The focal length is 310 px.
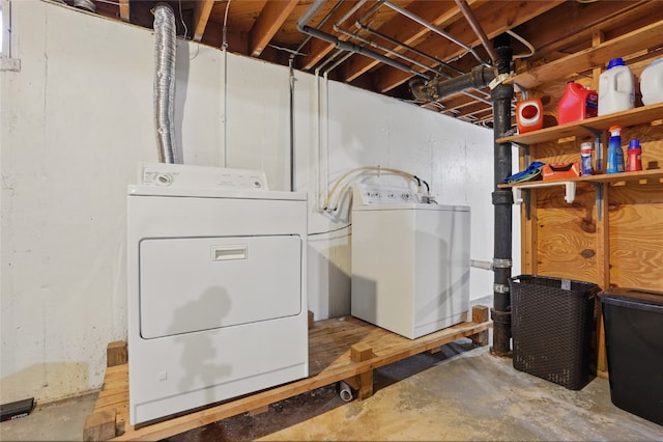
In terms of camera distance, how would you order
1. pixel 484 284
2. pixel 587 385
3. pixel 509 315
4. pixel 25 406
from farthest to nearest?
pixel 484 284, pixel 509 315, pixel 587 385, pixel 25 406

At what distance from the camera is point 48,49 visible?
68.8 inches

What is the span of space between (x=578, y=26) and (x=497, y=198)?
121 cm

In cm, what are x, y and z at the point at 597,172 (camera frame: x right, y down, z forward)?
(171, -31, 200)

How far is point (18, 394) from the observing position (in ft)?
5.49

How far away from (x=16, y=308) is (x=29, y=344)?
21 centimetres

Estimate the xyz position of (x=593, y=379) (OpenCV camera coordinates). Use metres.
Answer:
(1.69, 1.02, 2.01)

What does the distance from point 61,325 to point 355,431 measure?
5.70ft

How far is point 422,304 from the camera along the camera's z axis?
217 centimetres

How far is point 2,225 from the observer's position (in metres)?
1.65

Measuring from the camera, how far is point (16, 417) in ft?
5.20

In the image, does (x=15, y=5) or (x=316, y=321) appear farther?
(x=316, y=321)

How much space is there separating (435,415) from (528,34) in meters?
2.65

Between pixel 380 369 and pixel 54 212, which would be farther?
pixel 380 369

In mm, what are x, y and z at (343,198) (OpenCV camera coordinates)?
(107, -199, 2783)

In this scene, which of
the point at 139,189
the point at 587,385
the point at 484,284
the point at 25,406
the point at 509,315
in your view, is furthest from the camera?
the point at 484,284

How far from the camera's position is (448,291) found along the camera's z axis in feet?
7.63

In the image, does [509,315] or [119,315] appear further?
[509,315]

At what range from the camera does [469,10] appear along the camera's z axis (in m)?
1.77

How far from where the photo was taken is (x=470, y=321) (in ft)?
8.31

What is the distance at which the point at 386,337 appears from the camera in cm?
219

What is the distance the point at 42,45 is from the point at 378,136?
244cm

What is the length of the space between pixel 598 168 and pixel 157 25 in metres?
2.93
